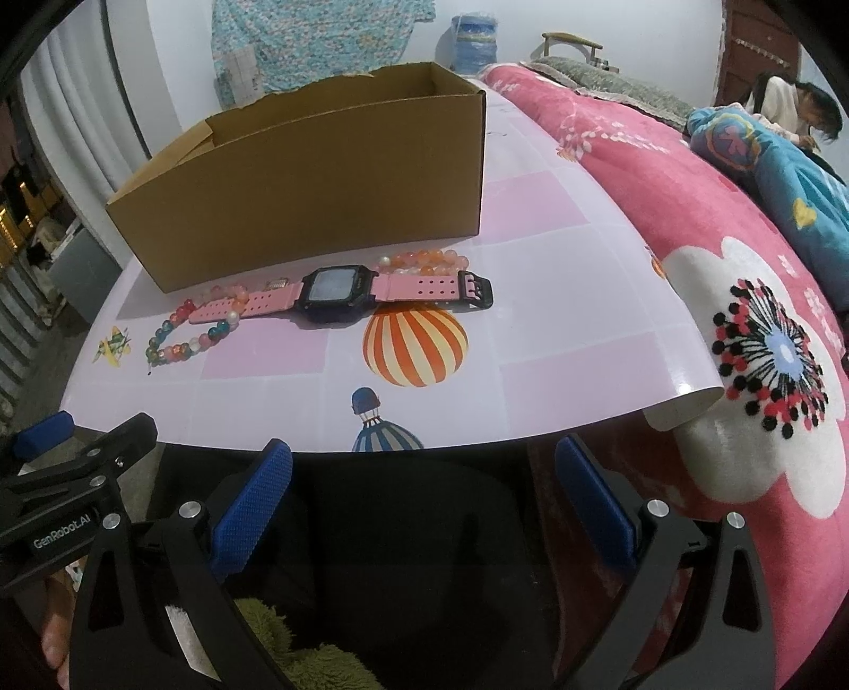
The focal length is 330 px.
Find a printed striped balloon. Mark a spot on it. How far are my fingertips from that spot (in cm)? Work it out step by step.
Where the fingertips would meet: at (423, 440), depth: about 12.9 cm
Printed striped balloon: at (417, 346), depth: about 18.7 cm
Forward = object depth - fingertip depth = 18.7 - 12.9 = 5.8 cm
Right of the fingertips: about -0.3 cm
Down from the fingertips: about -3.9 cm
Total distance = sqrt(forward^2 + right^2 + down^2) = sqrt(5.8^2 + (-0.3)^2 + (-3.9)^2) = 7.0 cm
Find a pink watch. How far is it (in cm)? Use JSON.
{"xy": [337, 293], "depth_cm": 19.5}
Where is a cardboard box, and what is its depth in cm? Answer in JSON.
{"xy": [375, 159], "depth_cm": 17.7}
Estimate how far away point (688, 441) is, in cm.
16.2
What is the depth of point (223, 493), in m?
0.07
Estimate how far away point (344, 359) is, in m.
0.19
